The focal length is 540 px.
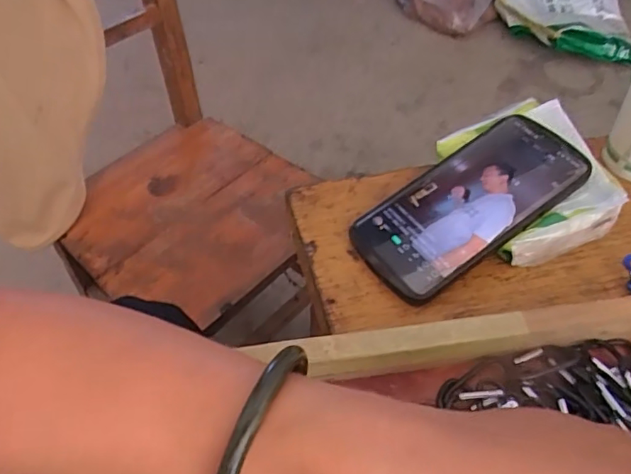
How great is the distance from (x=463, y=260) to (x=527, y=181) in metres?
0.081

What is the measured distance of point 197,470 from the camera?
0.203 meters

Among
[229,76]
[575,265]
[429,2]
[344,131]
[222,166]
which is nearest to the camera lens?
[575,265]

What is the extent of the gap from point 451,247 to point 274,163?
0.401m

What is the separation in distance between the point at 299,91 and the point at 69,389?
3.890ft

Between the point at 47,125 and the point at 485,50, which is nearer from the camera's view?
the point at 47,125

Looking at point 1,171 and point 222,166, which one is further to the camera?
point 222,166

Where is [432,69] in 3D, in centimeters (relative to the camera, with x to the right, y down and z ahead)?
(33.2, -47.4, 153.2)

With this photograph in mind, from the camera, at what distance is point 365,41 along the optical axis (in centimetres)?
152.7

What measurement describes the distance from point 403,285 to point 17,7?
0.470 metres

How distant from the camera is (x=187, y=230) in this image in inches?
26.03

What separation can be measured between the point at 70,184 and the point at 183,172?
0.475 feet

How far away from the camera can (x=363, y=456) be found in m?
0.176

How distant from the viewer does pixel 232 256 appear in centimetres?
63.7

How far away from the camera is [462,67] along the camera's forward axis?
1519 mm

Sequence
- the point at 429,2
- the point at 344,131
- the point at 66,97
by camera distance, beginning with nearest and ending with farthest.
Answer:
the point at 66,97 < the point at 344,131 < the point at 429,2

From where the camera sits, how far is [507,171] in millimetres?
390

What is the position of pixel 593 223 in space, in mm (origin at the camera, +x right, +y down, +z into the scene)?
(187, -9, 366)

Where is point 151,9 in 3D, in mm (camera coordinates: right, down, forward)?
(-203, -281, 669)

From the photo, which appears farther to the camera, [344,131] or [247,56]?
[247,56]

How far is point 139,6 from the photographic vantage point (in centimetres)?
66.0

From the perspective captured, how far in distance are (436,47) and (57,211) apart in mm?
1252

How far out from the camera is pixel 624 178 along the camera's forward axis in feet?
1.444
